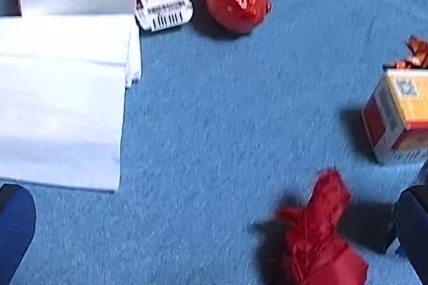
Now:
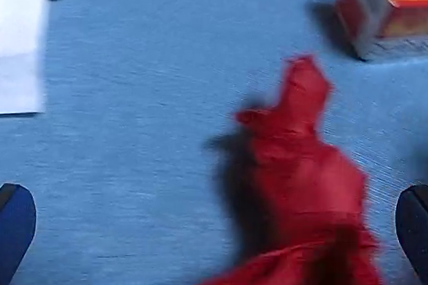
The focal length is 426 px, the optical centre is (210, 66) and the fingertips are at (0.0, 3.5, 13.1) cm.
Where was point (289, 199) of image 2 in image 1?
[309, 279]
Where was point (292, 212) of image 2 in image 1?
out of view
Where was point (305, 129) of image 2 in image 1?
[326, 229]
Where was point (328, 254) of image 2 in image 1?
out of view
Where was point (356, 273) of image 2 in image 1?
out of view
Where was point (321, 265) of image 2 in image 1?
out of view
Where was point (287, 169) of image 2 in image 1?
[310, 258]
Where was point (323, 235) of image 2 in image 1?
out of view
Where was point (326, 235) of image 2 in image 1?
out of view
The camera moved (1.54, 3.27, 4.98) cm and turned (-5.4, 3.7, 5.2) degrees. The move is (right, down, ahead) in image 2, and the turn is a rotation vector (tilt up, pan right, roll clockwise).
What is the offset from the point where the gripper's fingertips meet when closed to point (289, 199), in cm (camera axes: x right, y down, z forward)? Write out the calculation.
Same point in image 1: (309, 279)
Lens distortion: too large to triangulate
Estimated depth: about 13.4 cm
Right of the camera: about 2.6 cm
Down from the camera: about 4.4 cm
Offset = (right, down, depth) - fingertips = (2.6, 4.4, 13.4) - (0.0, 3.5, 13.1) = (2.6, 0.9, 0.3) cm
If I closed now, would that point be between the fingertips? maybe
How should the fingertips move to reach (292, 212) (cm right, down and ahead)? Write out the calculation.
Same point in image 1: out of view, so can't triangulate
Estimated depth: about 13.2 cm
Right of the camera: about 2.7 cm
Down from the camera: about 4.8 cm
Offset = (right, down, depth) - fingertips = (2.7, 4.8, 13.2) - (0.0, 3.5, 13.1) = (2.7, 1.3, 0.1) cm
If I closed now, would that point be between the fingertips? maybe
